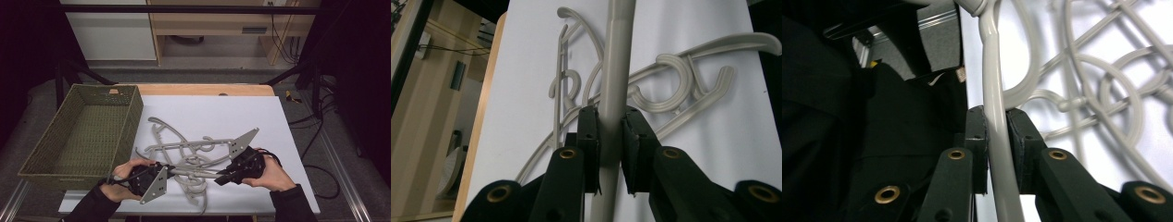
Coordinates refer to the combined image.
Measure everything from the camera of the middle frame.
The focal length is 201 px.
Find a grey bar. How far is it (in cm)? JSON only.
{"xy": [617, 55], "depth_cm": 9.3}
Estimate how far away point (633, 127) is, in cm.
8.5
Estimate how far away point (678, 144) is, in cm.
20.1
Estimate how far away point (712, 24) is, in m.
0.210
